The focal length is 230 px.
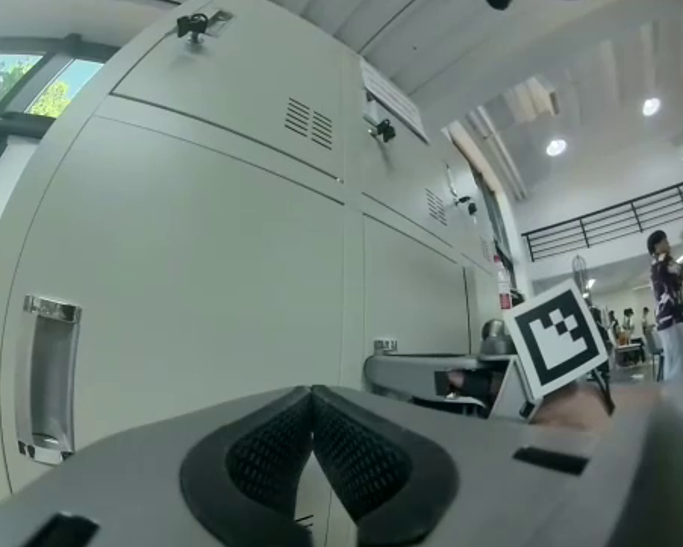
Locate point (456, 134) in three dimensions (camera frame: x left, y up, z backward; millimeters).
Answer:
(-2231, 2622, -3825)

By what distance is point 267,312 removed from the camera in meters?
0.169

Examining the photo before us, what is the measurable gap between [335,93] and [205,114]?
0.759 feet

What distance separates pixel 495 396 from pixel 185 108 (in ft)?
1.156

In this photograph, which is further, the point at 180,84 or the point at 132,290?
the point at 180,84

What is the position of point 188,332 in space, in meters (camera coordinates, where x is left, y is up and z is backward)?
(0.101, -0.039, -0.128)

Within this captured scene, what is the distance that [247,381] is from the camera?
14.6cm

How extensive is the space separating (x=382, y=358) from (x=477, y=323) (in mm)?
358

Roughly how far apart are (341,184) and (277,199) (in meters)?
0.094

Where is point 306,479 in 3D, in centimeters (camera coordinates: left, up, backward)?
(2.4, -17.3, -15.0)

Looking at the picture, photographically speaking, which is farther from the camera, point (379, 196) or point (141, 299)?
point (379, 196)

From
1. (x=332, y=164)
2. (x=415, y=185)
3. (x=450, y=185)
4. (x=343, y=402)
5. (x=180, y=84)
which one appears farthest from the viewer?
(x=450, y=185)

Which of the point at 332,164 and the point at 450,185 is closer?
the point at 332,164

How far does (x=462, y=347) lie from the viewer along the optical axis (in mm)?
379

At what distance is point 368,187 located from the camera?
0.977 ft

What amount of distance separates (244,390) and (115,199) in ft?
0.545

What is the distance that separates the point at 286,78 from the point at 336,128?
99 millimetres

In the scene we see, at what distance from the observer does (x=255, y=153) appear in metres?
0.194

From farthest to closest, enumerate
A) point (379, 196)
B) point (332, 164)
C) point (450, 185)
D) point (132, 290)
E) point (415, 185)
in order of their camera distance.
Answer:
point (450, 185)
point (415, 185)
point (379, 196)
point (332, 164)
point (132, 290)

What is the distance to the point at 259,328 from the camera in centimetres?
16.3

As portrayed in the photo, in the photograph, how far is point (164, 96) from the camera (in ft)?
0.467

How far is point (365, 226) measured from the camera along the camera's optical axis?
0.272 m

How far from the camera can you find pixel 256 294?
16.7cm
